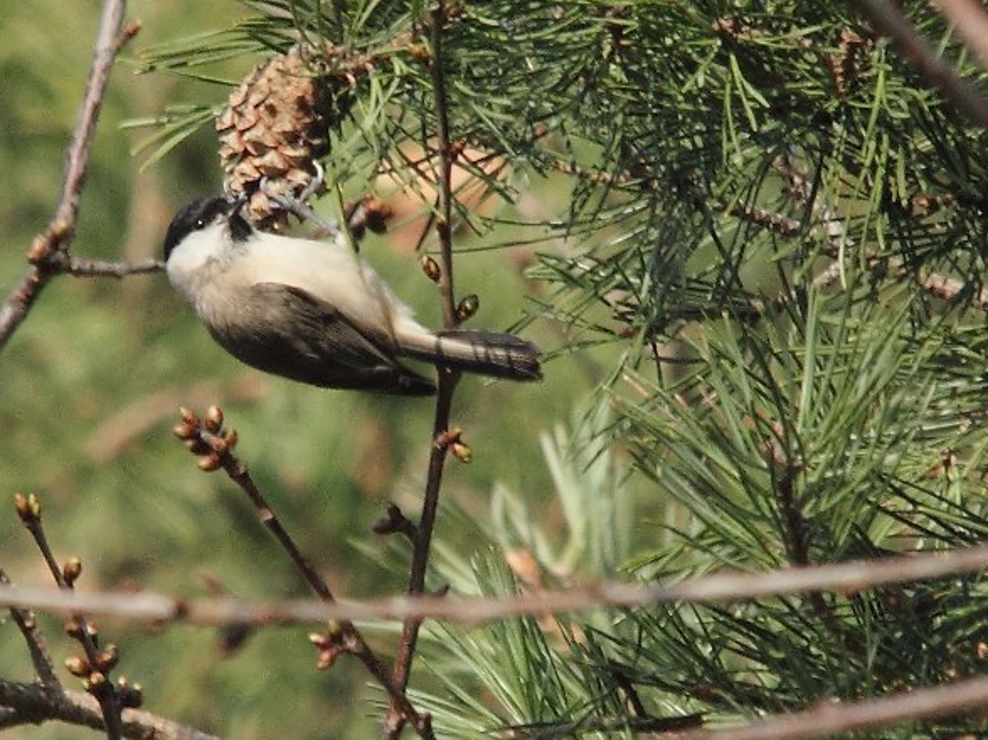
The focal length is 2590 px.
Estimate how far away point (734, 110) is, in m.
0.61
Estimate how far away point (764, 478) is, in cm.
56.4
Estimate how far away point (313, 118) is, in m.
0.66
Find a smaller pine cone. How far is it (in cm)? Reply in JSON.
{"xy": [276, 130], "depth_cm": 66.9}
